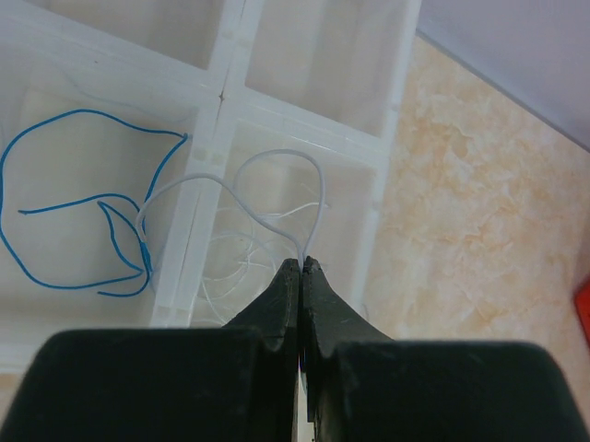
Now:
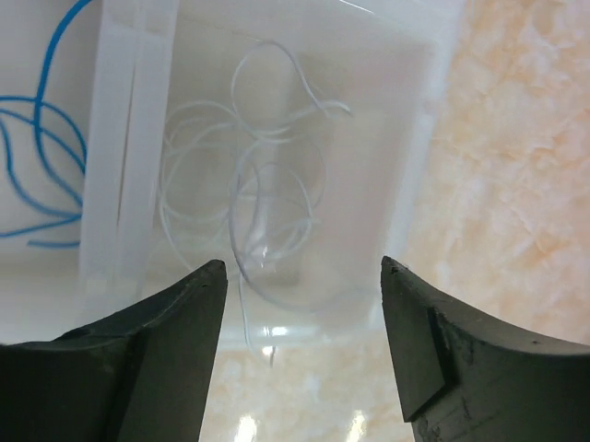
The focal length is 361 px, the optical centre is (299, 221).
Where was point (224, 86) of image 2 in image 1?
[240, 188]
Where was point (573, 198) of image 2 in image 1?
[503, 274]
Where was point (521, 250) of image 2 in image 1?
[466, 315]
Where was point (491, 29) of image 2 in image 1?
[423, 153]
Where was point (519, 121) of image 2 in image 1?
[451, 215]
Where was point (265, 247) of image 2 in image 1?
hidden
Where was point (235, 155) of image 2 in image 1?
[245, 235]
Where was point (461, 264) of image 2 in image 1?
[417, 326]
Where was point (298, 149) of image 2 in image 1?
[289, 232]
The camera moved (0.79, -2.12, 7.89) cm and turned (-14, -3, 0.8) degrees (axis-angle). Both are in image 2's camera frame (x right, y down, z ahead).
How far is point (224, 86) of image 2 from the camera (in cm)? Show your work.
In image 1: (240, 188)
Lens distortion: small
Corrected for the turn = (240, 188) rotated by (14, 3, -0.8) degrees = (256, 96)
Parallax in x = 256 - 224 = 32 px
Pixels from centre = 256 - 299 = -43 px
Depth = (focal length * move right - pixels from centre * move ahead) / parallax = (361 * 0.79 - (-43) * 7.89) / 32 = (285.19 - (-339.27)) / 32 = 624.46 / 32 = 19.5 cm
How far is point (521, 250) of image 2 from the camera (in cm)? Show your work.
In image 1: (466, 315)
Lens distortion: small
Corrected for the turn = (466, 315) rotated by (14, 3, -0.8) degrees = (484, 224)
Parallax in x = 484 - 521 = -37 px
Pixels from centre = 484 - 299 = 185 px
Depth = (focal length * move right - pixels from centre * move ahead) / parallax = (361 * 0.79 - 185 * 7.89) / (-37) = (285.19 - 1459.65) / (-37) = -1174.46 / (-37) = 31.7 cm
